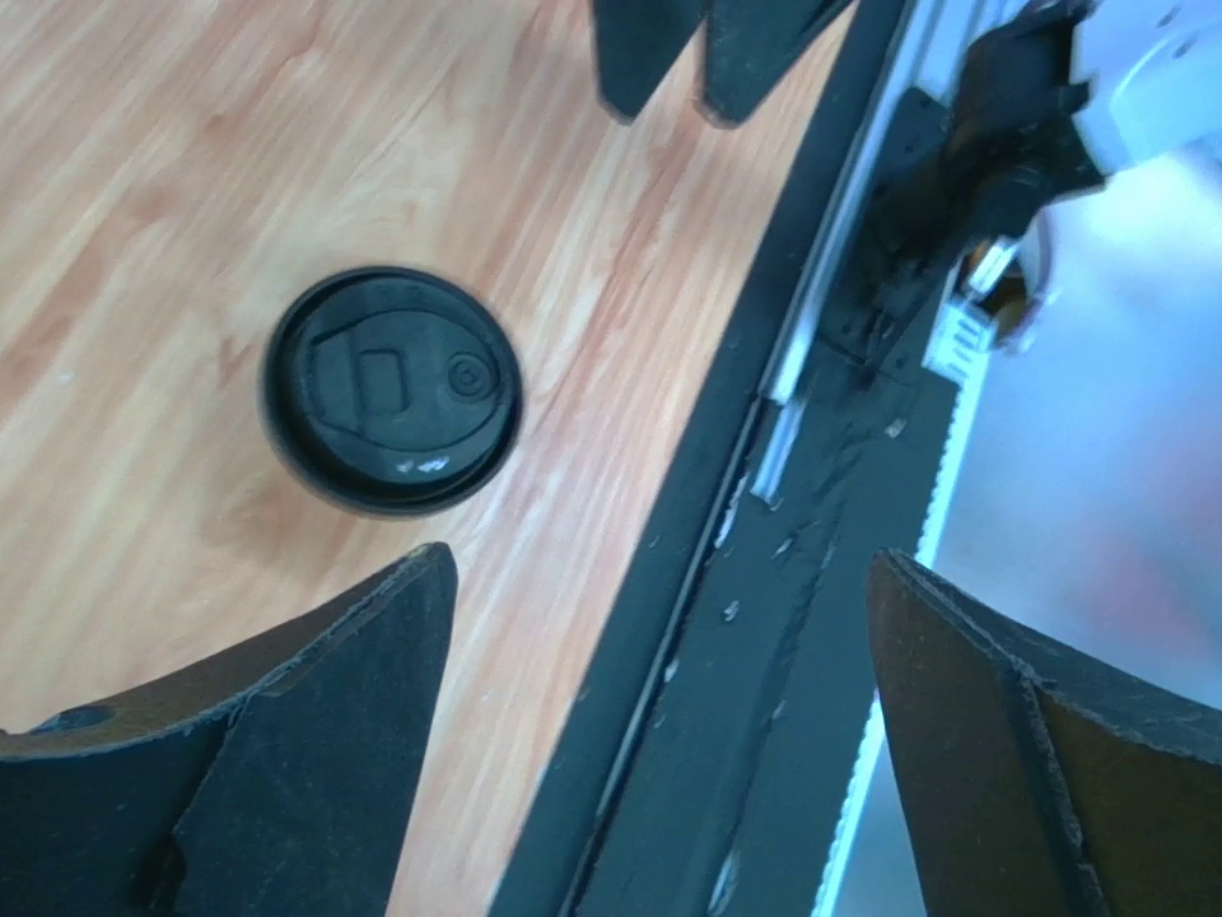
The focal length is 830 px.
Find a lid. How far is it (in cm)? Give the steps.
Location: (391, 391)
Edges: (261, 392), (522, 392)
Apparent size = 522 - 261 = 261 px
True size ~ 8.5 cm
Distance = focal length * true size / apparent size = 830 * 8.5 / 261 = 27.0 cm
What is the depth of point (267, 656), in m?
0.093
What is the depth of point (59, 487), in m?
0.323
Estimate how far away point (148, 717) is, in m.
0.073
